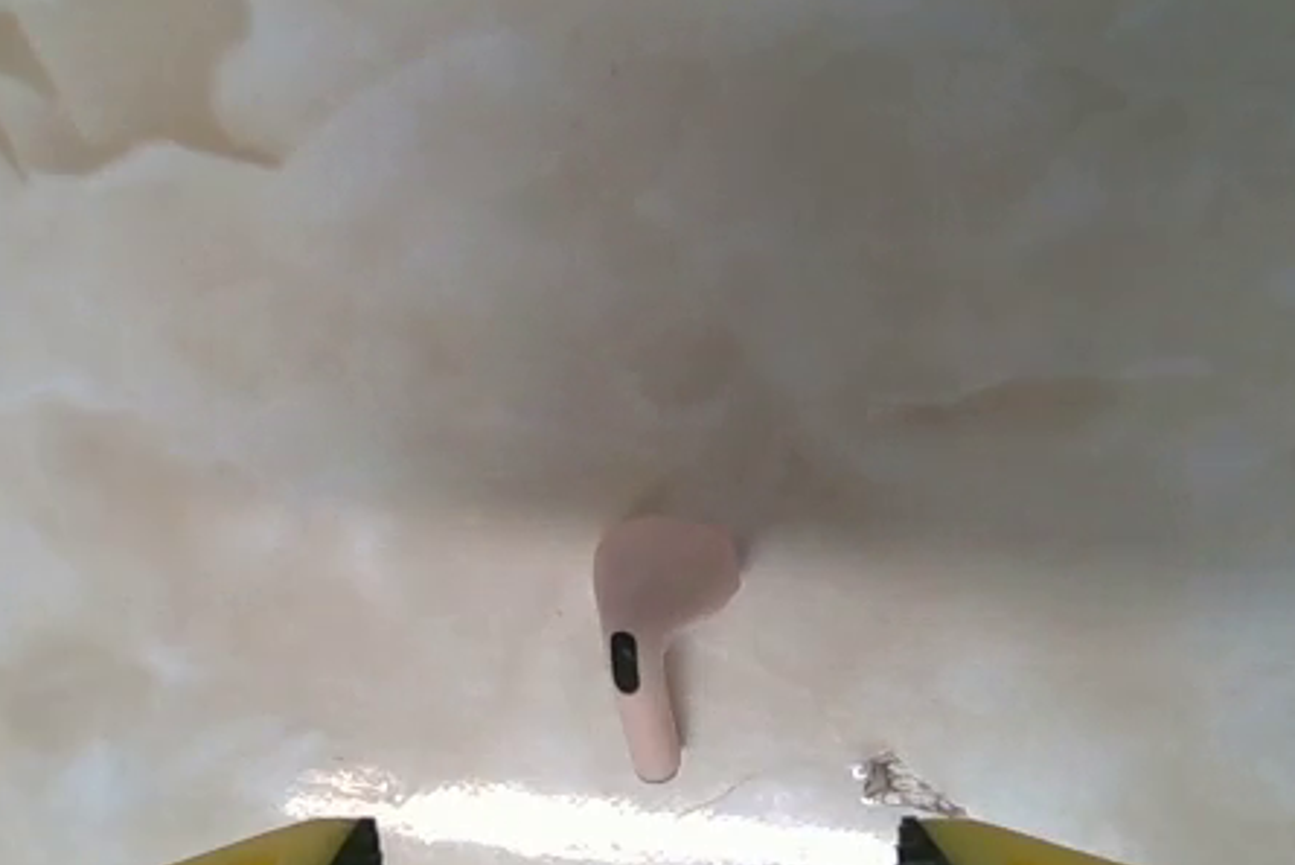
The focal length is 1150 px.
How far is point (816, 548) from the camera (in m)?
0.132
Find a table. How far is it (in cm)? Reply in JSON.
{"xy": [53, 316], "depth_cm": 14.6}
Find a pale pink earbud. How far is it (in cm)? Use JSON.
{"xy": [650, 621], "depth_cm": 13.2}
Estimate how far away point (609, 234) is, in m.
0.130
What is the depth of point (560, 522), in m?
0.138
